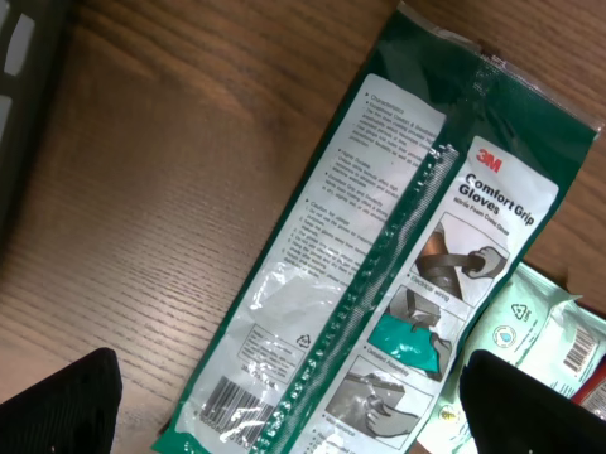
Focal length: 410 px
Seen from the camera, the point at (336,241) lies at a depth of 23.4 cm.
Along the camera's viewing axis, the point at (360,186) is 23.1 cm out.
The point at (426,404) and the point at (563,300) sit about 10.3 cm from each other.
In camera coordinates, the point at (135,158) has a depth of 23.2 cm.
